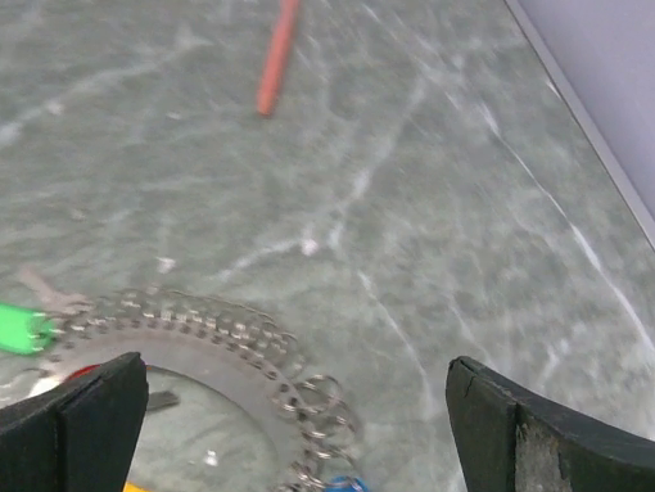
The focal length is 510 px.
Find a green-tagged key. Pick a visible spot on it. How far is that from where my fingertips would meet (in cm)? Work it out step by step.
Where the fingertips would meet: pixel (304, 361), depth ≈ 14.9 cm
Green-tagged key: pixel (1, 326), depth ≈ 24.6 cm
Ahead = object depth - fingertip depth = 24.6 - 14.9 = 9.7 cm
Right of the fingertips ≈ -15.1 cm
Down from the fingertips ≈ -0.6 cm
Distance = √(ahead² + right² + down²) = √(9.7² + (-15.1)² + (-0.6)²) = 18.0 cm
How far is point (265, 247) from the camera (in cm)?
27.9
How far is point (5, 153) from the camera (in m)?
0.305
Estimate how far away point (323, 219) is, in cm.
29.1
